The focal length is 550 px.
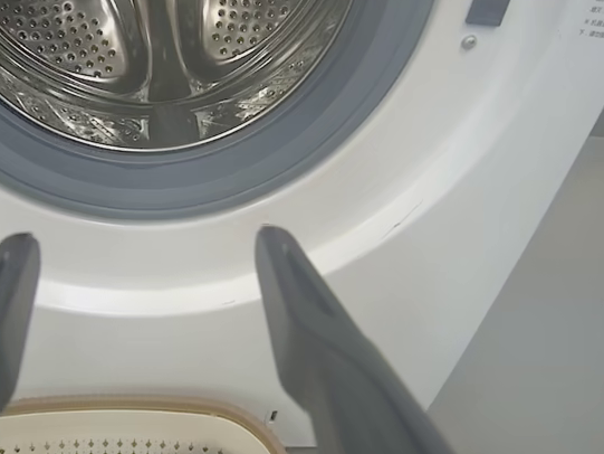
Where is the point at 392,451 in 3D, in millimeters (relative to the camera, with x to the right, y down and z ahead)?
(10, 25, 72)

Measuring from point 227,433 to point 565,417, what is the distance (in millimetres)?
444

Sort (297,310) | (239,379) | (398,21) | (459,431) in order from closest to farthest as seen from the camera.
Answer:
(297,310), (398,21), (239,379), (459,431)

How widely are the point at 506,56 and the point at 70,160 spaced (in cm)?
28.8

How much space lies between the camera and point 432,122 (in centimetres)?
38.7

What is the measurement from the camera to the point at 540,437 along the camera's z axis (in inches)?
27.94

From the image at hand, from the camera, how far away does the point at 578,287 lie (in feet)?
3.08

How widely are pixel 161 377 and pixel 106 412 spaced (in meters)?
0.05

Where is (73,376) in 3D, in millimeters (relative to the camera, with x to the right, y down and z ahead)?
(-185, 124, 441)

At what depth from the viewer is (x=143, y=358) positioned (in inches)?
17.54

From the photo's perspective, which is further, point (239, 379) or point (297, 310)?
point (239, 379)

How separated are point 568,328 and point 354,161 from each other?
0.59m

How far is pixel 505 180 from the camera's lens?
0.41 meters

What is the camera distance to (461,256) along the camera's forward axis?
0.45 meters

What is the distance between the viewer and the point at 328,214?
418 millimetres

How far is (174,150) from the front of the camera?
0.39 metres

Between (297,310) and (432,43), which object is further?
(432,43)

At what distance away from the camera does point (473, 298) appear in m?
0.49

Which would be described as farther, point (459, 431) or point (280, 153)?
point (459, 431)

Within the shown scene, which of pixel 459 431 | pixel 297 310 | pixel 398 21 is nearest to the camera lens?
pixel 297 310

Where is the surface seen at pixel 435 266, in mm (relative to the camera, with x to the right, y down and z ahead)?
(95, 28, 453)

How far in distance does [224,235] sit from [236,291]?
47 mm

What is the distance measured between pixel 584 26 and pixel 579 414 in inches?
21.22
